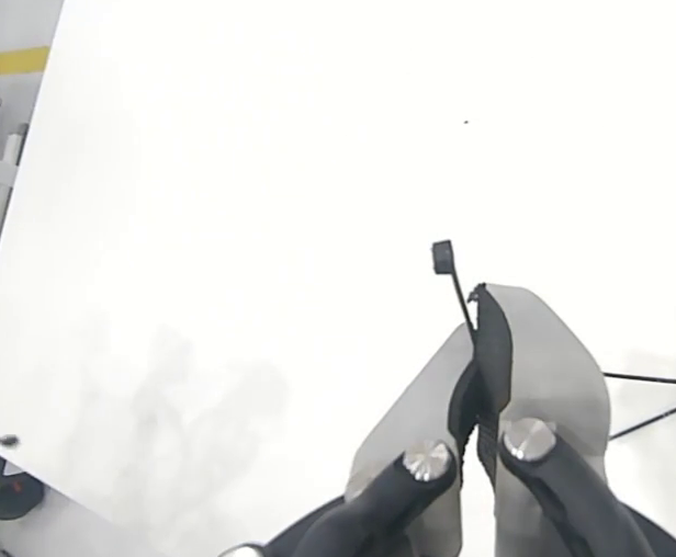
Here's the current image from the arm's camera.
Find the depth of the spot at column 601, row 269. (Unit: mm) 246 mm.
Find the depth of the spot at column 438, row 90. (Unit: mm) 344 mm.
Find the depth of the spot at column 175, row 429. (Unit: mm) 449 mm.
